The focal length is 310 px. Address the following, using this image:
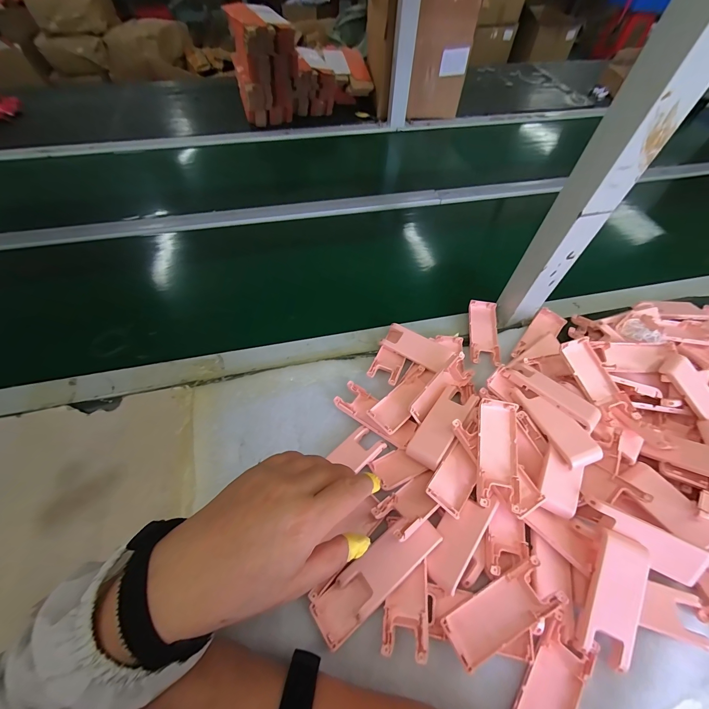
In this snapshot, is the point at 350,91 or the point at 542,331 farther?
the point at 350,91

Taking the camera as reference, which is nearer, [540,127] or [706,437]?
[706,437]

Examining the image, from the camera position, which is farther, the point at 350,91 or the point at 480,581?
the point at 350,91

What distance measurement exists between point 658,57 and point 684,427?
1.214 feet

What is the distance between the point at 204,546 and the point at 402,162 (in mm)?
1001

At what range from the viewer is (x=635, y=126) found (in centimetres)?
24.7

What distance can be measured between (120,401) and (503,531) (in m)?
0.46

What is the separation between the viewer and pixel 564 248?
13.60 inches

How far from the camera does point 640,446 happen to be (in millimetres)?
337

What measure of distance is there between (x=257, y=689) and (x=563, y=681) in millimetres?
249

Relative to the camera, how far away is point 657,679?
25.5cm

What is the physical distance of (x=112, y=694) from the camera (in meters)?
0.17

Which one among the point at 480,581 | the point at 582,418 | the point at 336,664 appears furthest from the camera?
the point at 582,418

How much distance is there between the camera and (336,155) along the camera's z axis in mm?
1076

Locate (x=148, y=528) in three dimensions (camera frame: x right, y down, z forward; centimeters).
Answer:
(-12.3, 10.4, 18.4)

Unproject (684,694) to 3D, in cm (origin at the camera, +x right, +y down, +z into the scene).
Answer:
(26.9, 27.7, 25.1)

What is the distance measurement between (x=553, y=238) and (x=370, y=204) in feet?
1.34

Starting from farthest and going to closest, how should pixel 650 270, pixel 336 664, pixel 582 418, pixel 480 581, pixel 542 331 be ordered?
pixel 650 270 → pixel 542 331 → pixel 582 418 → pixel 480 581 → pixel 336 664

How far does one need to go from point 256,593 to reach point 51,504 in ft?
1.04

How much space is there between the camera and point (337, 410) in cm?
38.3

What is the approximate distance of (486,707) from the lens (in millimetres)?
253

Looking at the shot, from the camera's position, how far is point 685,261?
96.6 cm

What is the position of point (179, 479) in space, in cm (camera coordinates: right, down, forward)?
(-19.6, 14.0, 34.6)
